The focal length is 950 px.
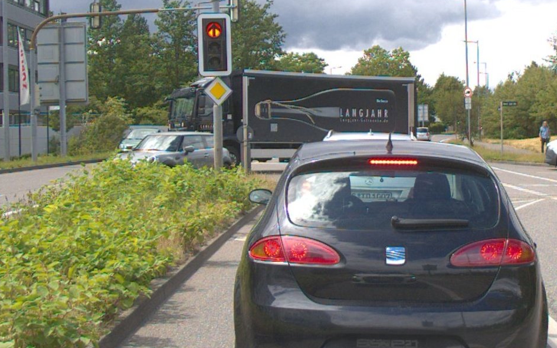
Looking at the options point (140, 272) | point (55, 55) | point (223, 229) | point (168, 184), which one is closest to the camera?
point (140, 272)

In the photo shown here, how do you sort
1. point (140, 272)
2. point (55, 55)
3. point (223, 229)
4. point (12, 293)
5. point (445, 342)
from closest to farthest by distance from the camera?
1. point (445, 342)
2. point (12, 293)
3. point (140, 272)
4. point (223, 229)
5. point (55, 55)

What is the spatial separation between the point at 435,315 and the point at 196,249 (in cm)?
679

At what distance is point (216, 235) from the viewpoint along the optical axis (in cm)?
1269

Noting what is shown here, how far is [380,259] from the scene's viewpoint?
4829 millimetres

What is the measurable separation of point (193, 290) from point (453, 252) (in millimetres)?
4891

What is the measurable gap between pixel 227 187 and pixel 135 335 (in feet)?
28.3

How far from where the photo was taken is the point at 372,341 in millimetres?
4555

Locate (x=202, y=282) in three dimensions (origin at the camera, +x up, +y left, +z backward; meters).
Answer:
(-1.03, 0.75, -9.72)

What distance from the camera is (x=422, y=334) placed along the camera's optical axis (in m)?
4.56

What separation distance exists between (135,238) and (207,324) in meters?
1.93

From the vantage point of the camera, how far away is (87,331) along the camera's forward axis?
5.87 m

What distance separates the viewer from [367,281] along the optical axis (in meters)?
4.79

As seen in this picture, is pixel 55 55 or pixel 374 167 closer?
pixel 374 167

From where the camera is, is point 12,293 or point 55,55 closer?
point 12,293

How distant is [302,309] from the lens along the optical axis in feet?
15.7

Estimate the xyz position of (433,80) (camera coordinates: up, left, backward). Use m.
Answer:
(3.46, -6.02, -36.60)

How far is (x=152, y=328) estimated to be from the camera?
7.48 metres

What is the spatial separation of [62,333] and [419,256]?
206 cm

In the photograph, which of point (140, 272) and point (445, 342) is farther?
point (140, 272)

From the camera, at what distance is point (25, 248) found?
7.81m

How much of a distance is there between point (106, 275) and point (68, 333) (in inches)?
58.0

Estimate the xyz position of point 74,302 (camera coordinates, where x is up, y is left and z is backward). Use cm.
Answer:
(-73, 122, -587)
